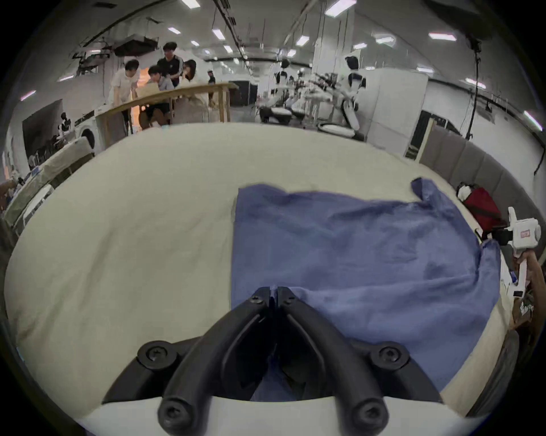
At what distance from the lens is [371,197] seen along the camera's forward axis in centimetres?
27.5

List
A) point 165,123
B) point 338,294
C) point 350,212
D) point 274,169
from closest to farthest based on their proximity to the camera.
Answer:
point 338,294 → point 350,212 → point 274,169 → point 165,123

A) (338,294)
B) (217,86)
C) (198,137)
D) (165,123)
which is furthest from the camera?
(165,123)

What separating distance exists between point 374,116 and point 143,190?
3563mm

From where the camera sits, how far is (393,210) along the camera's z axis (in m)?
0.26

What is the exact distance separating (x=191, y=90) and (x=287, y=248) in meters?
1.75

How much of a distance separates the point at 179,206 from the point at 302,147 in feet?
1.33

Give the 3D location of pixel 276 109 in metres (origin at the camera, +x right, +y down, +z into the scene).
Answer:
(0.072, -2.344, 2.961)

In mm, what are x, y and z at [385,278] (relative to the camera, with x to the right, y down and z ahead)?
(124, 67, 143)

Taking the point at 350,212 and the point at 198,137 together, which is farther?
the point at 198,137

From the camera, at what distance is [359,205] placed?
237mm

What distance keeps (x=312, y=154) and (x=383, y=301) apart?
0.40 m

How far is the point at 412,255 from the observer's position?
17.1cm

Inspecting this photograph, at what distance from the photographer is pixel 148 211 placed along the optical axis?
18.4 centimetres

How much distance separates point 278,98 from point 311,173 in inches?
142.57

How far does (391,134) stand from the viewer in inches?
81.58

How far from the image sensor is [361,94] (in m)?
2.42

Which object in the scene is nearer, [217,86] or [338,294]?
[338,294]

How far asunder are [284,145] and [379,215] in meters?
0.34

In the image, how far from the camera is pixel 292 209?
217 millimetres

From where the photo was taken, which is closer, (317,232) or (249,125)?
(317,232)

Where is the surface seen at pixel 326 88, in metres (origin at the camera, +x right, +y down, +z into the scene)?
(0.771, -1.884, 1.769)

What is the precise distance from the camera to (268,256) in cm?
15.4
